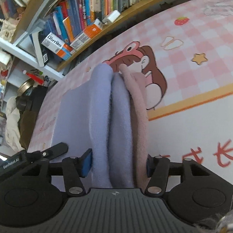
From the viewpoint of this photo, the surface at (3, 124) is 193 cm away.
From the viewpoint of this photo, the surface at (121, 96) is 14 cm away.
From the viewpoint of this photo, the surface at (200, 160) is 11 cm away.
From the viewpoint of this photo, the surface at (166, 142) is 15 cm away.
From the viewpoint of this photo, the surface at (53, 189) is 5 cm away.
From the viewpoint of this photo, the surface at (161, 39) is 23 cm away.
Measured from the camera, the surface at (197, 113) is 13 cm away.
